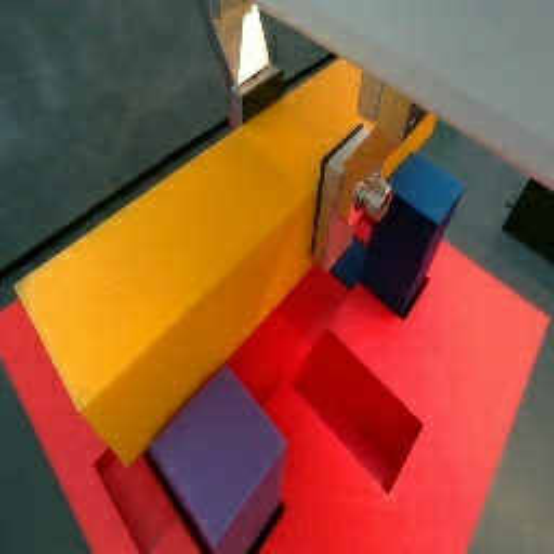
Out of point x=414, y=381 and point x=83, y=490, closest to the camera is point x=83, y=490.
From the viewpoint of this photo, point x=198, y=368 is 107 mm away.
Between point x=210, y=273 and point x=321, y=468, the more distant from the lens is point x=321, y=468.
